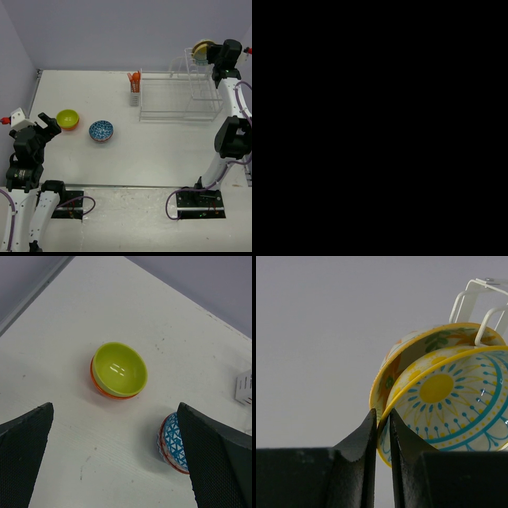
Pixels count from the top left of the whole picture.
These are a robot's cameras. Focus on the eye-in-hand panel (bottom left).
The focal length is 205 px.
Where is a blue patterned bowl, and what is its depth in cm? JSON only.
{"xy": [172, 442], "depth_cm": 34.5}
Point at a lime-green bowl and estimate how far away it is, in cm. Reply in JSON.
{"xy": [119, 368], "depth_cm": 42.7}
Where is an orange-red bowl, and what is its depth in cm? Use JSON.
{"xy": [115, 397], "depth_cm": 37.6}
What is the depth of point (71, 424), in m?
0.382
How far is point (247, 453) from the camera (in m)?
0.061
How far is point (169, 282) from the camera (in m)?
0.635
